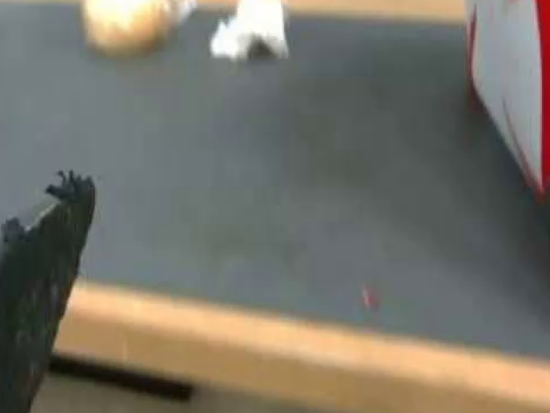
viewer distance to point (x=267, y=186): 35.0 cm
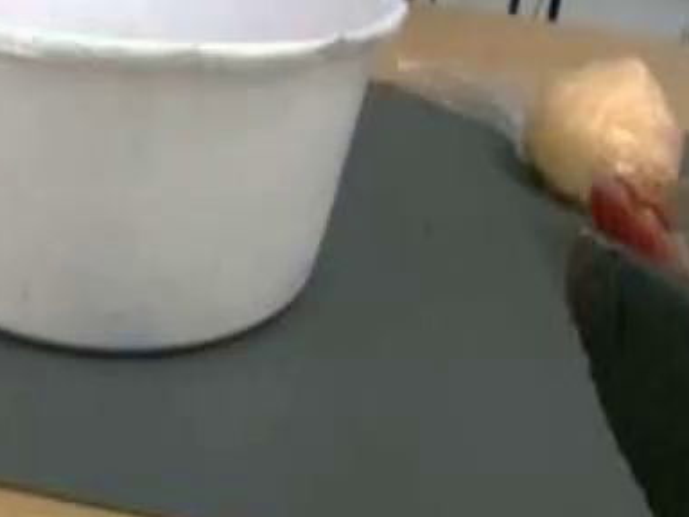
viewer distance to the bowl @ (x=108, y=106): 25.6 cm
